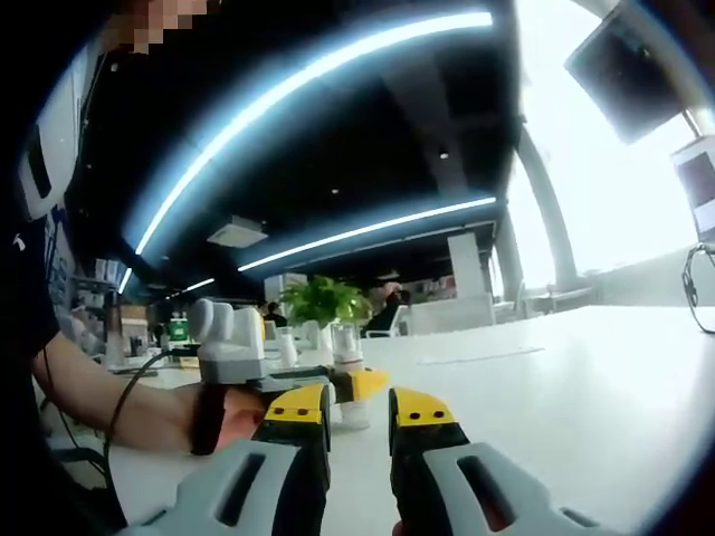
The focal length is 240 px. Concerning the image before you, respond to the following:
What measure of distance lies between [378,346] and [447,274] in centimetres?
490.8

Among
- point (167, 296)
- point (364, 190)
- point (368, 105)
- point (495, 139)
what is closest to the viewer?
point (368, 105)

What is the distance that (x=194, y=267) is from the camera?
4.527m

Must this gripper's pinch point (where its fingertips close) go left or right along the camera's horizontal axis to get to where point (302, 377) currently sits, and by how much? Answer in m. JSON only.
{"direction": "left", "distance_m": 0.075}

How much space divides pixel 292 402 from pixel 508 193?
4.219 m

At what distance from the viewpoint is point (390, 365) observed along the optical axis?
53.8cm

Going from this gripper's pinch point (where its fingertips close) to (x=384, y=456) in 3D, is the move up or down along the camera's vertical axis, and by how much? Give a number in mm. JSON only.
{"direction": "down", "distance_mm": 104}

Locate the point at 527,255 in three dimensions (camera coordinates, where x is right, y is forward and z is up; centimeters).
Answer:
(237.1, 292.8, 30.0)

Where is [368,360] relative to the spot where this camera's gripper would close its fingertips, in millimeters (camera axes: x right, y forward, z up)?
(-10, 515, -185)

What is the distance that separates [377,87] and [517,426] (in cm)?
238.7

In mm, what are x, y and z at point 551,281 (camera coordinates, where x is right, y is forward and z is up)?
(2071, 2089, -75)

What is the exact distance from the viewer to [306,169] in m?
2.654

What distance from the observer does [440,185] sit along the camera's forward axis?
3225 millimetres

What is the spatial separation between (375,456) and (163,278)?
6.875m

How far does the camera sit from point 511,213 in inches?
132.82

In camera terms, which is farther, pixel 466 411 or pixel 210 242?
pixel 210 242

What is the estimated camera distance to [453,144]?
242.8cm

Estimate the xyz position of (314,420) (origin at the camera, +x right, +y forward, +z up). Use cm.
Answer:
(-2.0, 7.5, -5.4)

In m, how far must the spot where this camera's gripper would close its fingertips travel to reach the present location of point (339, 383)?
0.099

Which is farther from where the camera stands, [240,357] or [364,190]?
[364,190]

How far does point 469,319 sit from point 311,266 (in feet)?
15.533

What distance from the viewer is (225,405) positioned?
6.10 inches

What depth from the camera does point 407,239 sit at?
483.5cm

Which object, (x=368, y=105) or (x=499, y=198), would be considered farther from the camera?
(x=499, y=198)

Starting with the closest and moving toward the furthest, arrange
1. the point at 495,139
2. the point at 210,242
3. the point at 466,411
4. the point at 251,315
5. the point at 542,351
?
the point at 251,315 < the point at 466,411 < the point at 542,351 < the point at 495,139 < the point at 210,242

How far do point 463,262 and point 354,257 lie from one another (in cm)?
246.9

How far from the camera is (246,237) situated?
378.3 centimetres
